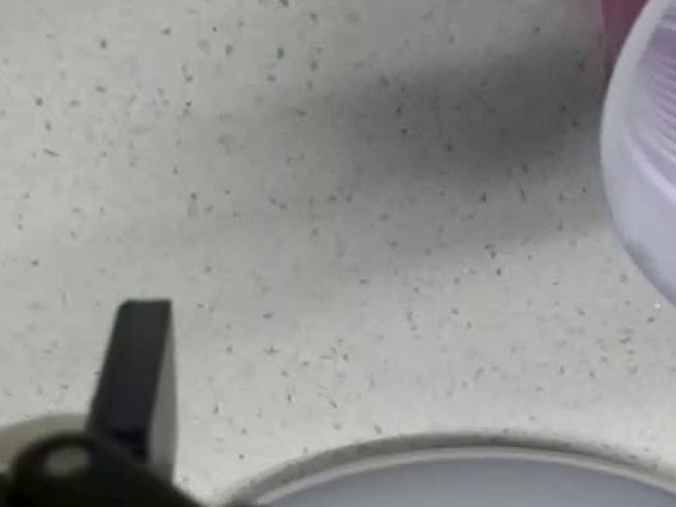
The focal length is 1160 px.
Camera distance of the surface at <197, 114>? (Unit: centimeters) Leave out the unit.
32

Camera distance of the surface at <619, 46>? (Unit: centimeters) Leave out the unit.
18

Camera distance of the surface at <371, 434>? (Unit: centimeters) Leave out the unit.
38

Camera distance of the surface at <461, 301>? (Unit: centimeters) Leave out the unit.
35

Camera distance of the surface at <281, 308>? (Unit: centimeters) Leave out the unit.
35

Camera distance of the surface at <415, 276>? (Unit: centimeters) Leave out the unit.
35

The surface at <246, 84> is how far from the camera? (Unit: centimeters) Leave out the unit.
31

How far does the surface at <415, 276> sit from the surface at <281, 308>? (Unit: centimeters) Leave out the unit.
4

